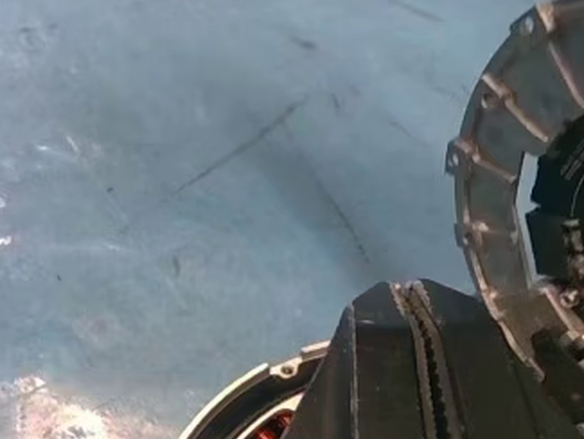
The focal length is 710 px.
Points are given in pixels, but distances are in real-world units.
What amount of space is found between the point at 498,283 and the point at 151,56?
19.3 centimetres

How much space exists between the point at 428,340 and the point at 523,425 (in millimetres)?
15

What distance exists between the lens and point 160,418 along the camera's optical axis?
17.6cm

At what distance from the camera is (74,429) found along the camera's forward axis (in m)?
0.172

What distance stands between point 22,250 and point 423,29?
201 mm

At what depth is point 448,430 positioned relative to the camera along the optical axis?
6.8cm

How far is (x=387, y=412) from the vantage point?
7.0 centimetres

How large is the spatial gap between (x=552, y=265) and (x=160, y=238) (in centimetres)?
12.3

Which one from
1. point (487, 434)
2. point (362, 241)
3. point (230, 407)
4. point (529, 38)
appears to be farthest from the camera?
point (362, 241)

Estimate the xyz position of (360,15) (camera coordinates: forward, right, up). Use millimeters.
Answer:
(326, 31, 94)

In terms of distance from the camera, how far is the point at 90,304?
20.0cm

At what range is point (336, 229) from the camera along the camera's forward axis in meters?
0.226

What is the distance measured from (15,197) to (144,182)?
0.040m

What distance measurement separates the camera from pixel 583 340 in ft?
0.443

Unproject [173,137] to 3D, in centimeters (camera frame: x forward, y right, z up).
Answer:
(25.5, -4.2, 2.9)

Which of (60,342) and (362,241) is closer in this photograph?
(60,342)

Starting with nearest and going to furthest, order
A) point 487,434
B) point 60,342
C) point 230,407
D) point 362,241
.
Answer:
1. point 487,434
2. point 230,407
3. point 60,342
4. point 362,241

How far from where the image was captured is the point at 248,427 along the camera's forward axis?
0.145 m

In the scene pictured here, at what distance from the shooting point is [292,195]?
237 millimetres

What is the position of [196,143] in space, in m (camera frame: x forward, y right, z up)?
(0.253, -0.034, 0.027)

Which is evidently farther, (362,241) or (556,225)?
(362,241)

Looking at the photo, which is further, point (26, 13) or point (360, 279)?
point (26, 13)

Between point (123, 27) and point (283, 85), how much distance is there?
0.257 ft
